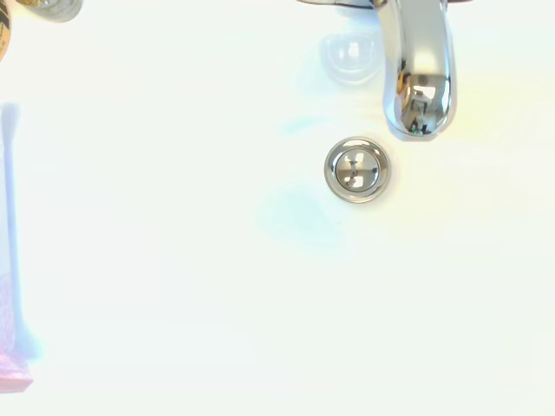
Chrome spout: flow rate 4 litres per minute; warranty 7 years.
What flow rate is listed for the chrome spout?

4 litres per minute

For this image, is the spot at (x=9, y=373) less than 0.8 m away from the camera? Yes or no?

yes

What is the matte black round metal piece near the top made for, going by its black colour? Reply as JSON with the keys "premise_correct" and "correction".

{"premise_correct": false, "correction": "The round metal piece is shiny silver, not matte black."}

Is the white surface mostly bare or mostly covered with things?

The white surface is mostly bare.

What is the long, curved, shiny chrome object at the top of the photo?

It looks like a chrome faucet spout.

